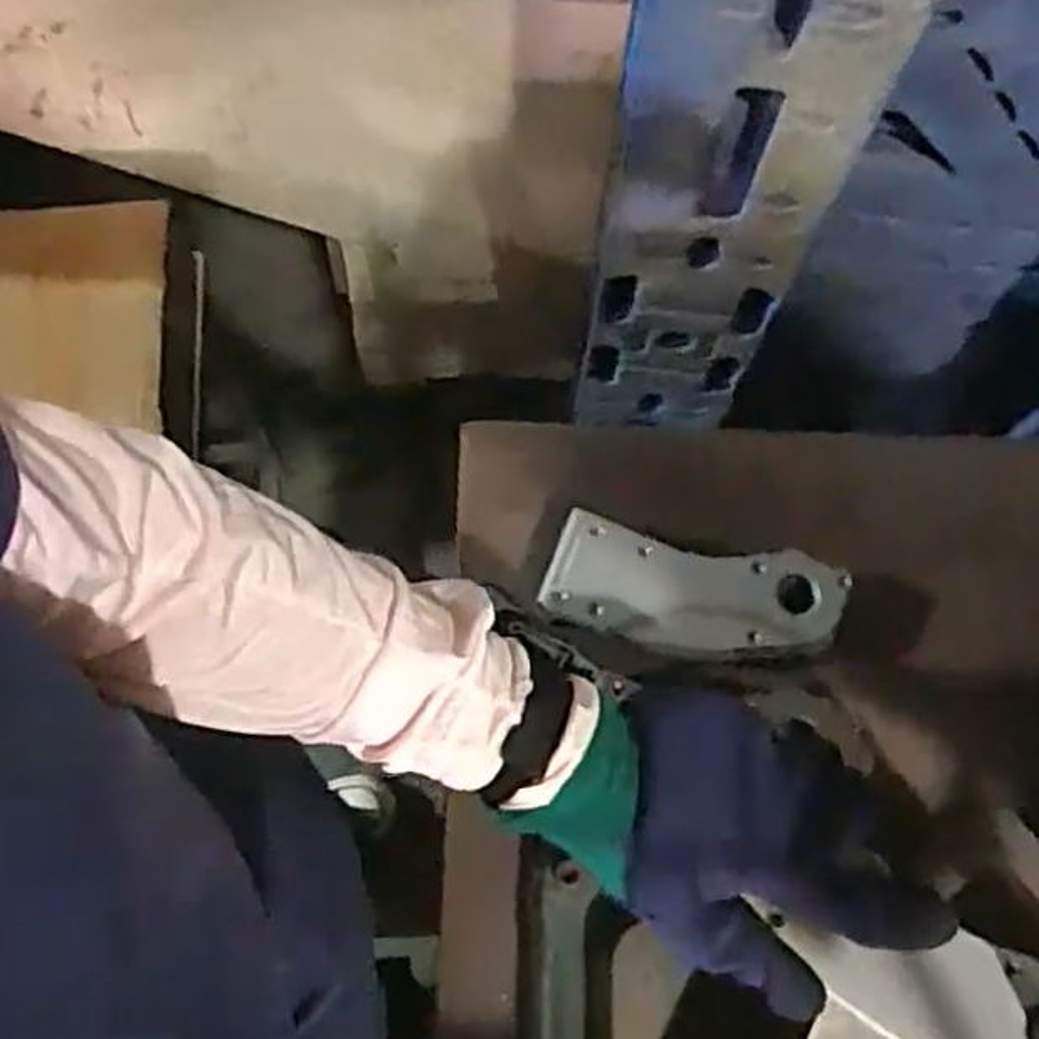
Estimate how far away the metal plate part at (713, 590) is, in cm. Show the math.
Edges: (547, 567), (840, 624)
True span ≈ 17.6 cm
Apparent span = √((840 − 547)² + (624 − 567)²) = 298 px
Focal length ≈ 1030 px
Depth = focal length × true span / apparent span = 1030 × 17.6 / 298 = 60.8 cm
